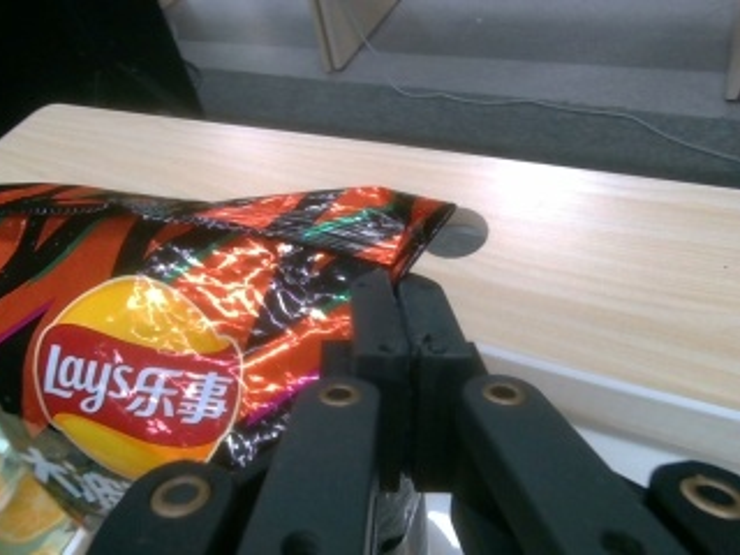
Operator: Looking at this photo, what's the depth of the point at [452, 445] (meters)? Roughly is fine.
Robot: I'd say 0.08 m.
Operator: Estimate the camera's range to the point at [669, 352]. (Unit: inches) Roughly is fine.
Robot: Roughly 11 in.
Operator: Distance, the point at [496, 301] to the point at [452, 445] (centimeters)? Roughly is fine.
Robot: Somewhere around 25 cm.
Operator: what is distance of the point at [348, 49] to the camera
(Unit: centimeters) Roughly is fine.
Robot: It's about 187 cm away.
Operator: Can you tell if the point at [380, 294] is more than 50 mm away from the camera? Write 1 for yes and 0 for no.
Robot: 1
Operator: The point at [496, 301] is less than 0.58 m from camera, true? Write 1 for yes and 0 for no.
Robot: 1
